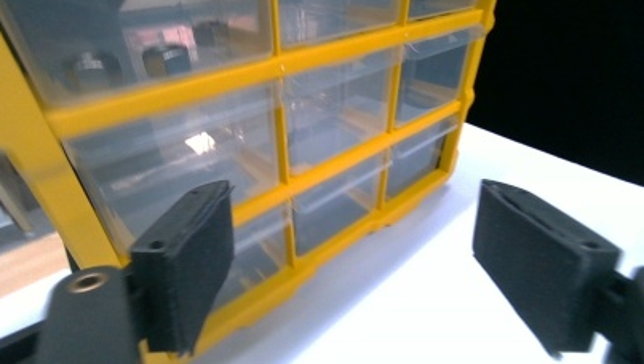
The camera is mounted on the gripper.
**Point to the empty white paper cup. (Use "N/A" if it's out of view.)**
N/A

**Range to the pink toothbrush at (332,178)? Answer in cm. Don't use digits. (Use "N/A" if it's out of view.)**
N/A

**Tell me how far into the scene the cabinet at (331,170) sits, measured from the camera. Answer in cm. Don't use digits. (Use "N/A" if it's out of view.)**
twenty-nine centimetres

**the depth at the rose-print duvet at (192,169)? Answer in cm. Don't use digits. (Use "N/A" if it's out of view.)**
N/A

